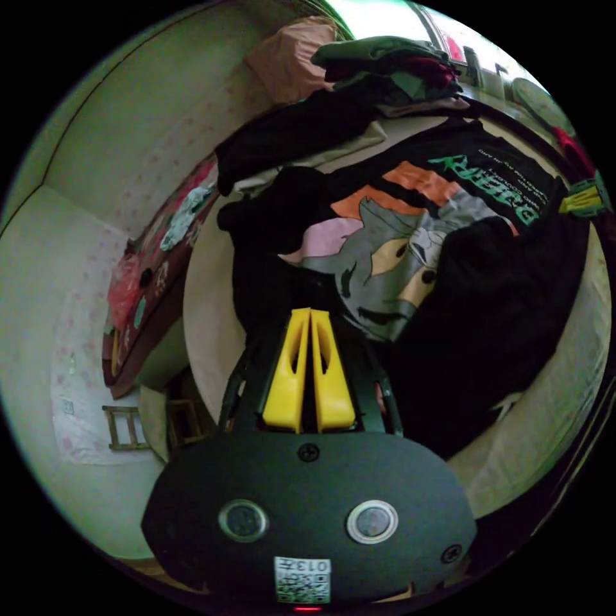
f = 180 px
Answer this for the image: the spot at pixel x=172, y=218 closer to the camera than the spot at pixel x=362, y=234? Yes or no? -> no
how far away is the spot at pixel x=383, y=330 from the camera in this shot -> roughly 8.0 inches
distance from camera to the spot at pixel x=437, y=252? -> roughly 7.7 inches
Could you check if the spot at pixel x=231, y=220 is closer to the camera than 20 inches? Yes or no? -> yes
